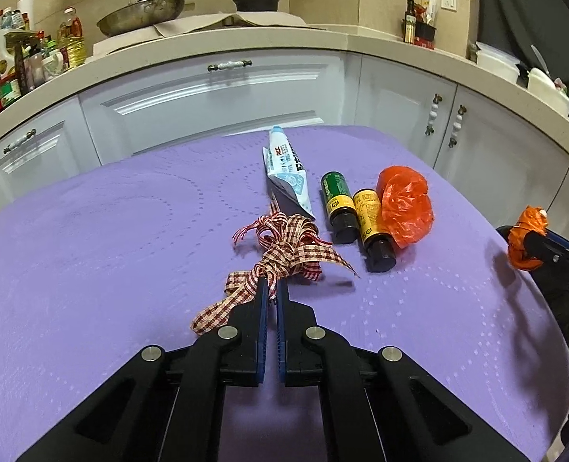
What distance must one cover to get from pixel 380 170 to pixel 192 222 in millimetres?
217

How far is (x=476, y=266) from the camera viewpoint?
0.562 ft

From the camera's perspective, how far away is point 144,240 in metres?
0.19

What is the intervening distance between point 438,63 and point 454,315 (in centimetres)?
58.9

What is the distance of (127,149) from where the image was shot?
1.728 ft

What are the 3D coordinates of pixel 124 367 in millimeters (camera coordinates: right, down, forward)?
(-49, 43, 55)

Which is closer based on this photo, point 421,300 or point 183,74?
point 421,300

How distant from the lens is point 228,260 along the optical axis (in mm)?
178

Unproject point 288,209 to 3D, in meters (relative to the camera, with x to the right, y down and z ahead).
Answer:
(0.004, -0.019, 0.217)

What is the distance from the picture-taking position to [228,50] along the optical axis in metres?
0.49

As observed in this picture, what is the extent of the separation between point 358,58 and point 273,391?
859mm

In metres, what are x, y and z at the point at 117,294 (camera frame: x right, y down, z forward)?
(-0.125, 0.049, 0.149)

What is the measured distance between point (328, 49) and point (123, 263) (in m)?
0.79

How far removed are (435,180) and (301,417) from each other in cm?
29.6

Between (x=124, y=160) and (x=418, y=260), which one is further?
(x=124, y=160)

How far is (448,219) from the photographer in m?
0.21

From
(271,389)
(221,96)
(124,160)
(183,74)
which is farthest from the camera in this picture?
(221,96)

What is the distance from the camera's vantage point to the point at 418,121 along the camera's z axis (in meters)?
0.56

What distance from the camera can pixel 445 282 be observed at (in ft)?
0.53

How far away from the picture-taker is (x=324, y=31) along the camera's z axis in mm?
548

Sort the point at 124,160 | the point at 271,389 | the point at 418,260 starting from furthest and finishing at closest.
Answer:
the point at 124,160 > the point at 418,260 > the point at 271,389

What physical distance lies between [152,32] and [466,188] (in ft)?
3.19

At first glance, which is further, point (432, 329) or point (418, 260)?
point (418, 260)
